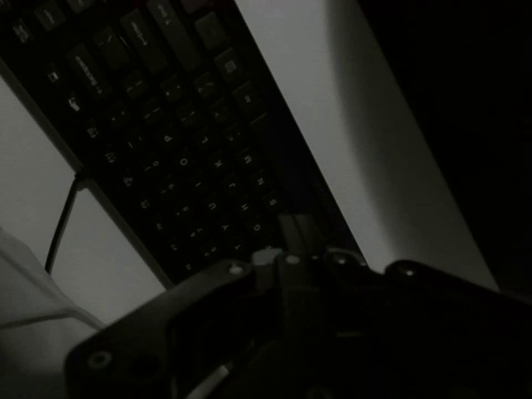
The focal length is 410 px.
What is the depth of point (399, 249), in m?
0.35
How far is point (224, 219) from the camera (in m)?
0.29
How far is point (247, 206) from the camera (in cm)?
29.2
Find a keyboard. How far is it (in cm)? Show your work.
Position in the image: (139, 79)
Opposite edges: (88, 173), (255, 44)
Apparent size = √((255 - 88)² + (173 - 44)²) = 211 px
Real size ≈ 13.6 cm
Depth = focal length × real size / apparent size = 410 × 13.6 / 211 = 26.4 cm
